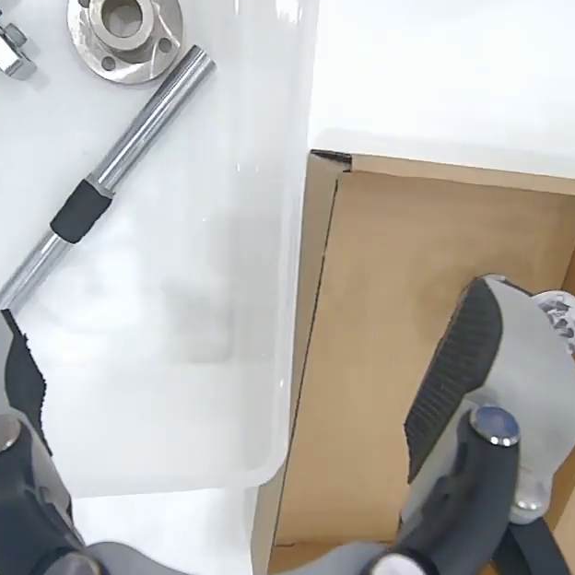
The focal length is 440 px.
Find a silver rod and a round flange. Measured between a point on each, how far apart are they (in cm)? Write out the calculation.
Silver rod: pixel (197, 64), depth ≈ 23.6 cm
Round flange: pixel (123, 10), depth ≈ 22.6 cm
Offset across the image ≈ 4.5 cm
Depth offset = 23.6 − 22.6 = 1.0 cm
Straight-line distance = √(offset across the image² + depth offset²) = √(4.5² + 1.0²) = 4.6 cm
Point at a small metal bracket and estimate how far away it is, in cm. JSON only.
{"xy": [0, 43], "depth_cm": 21.3}
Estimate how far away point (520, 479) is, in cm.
7.7
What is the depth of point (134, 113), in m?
0.245
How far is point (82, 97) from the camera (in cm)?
23.8
